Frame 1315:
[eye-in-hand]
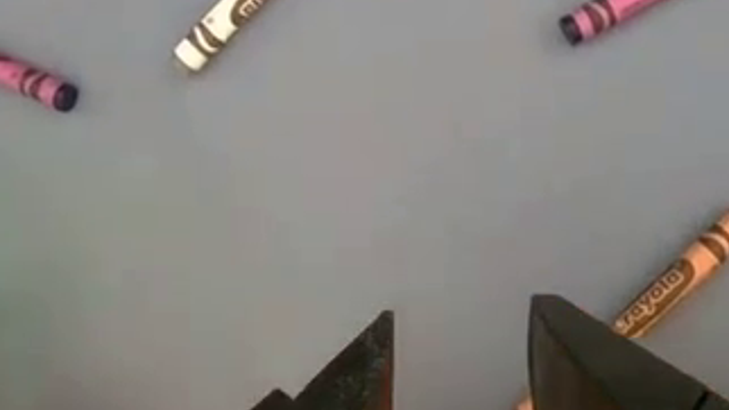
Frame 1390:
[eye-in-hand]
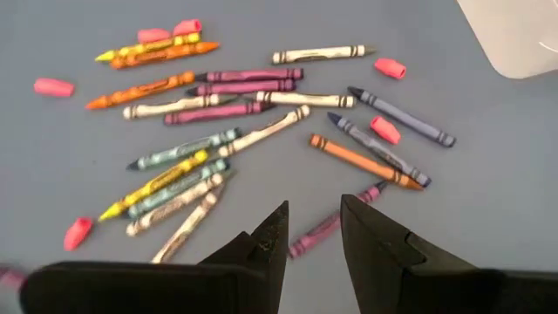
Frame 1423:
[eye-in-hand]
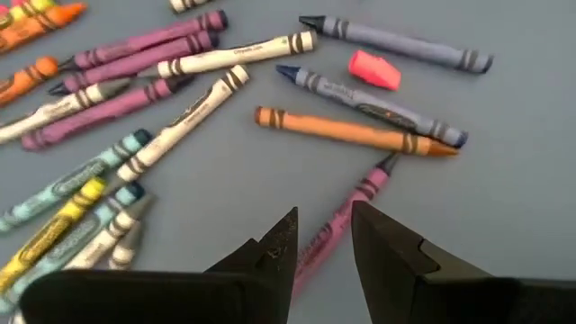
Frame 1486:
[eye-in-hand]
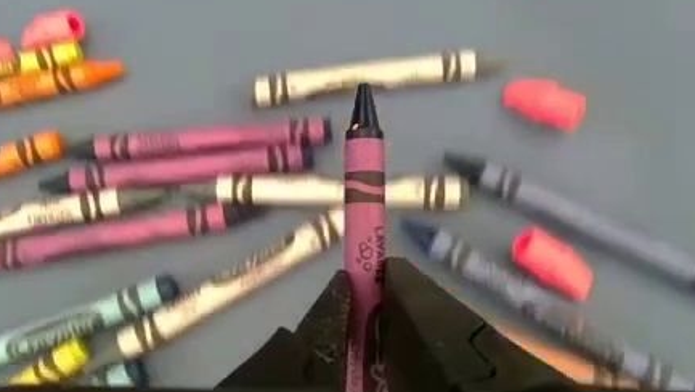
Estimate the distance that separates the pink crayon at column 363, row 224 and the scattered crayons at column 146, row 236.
My estimate is 8.6 centimetres.

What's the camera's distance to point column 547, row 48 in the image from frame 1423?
I'd say 13.7 centimetres.

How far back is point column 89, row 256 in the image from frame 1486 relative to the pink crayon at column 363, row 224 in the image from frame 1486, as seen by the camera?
5.6 centimetres more distance.

